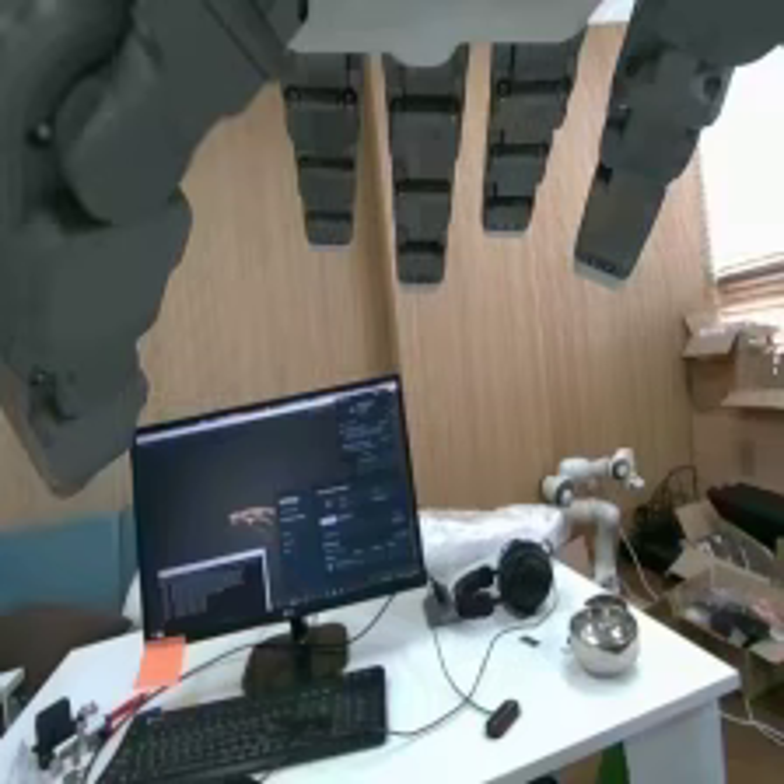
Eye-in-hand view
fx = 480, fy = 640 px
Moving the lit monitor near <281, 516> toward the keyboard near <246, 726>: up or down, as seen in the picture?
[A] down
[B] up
A
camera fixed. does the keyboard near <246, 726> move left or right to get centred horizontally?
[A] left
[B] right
B
